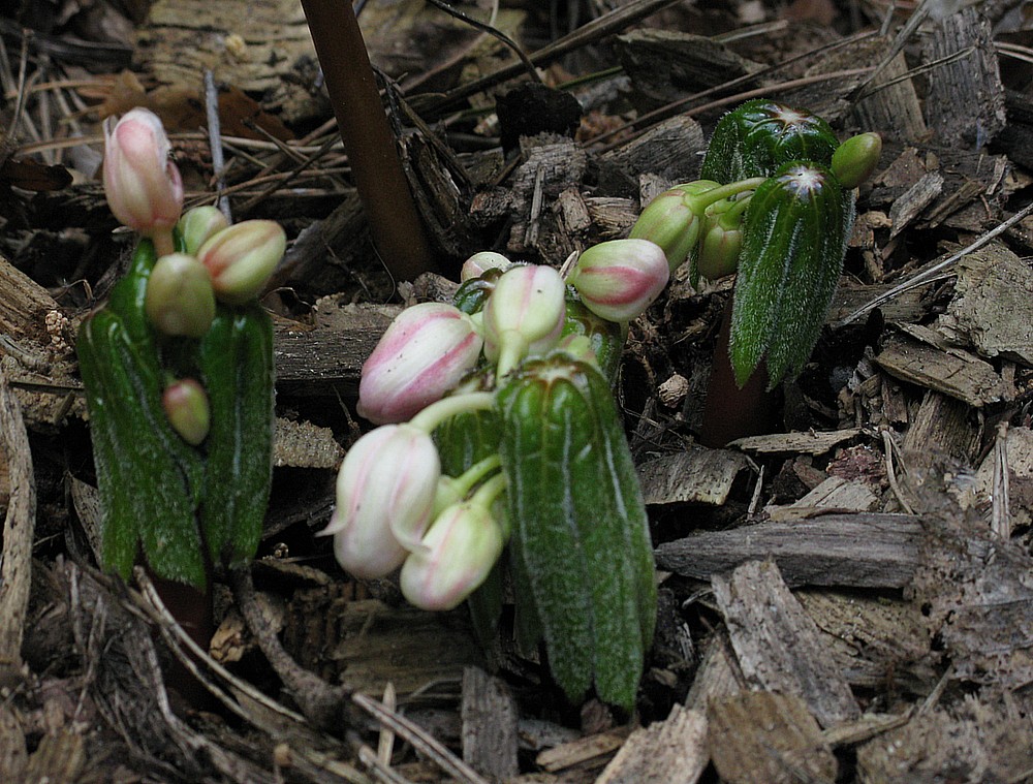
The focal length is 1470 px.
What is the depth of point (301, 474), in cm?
23.2
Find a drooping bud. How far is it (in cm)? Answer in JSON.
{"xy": [383, 499], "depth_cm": 17.5}
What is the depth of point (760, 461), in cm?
24.1
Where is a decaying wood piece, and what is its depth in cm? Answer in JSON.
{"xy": [807, 551], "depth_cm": 21.1}
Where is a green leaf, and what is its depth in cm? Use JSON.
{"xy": [580, 524], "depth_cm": 18.4}
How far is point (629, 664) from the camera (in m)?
0.187
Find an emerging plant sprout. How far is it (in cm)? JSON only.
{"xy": [180, 374], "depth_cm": 18.8}
